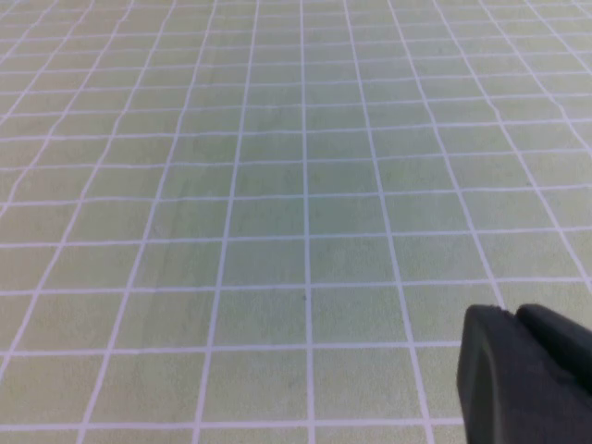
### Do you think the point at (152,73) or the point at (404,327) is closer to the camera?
the point at (404,327)

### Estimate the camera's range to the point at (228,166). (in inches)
15 inches

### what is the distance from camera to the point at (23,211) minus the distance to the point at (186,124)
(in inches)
-3 inches

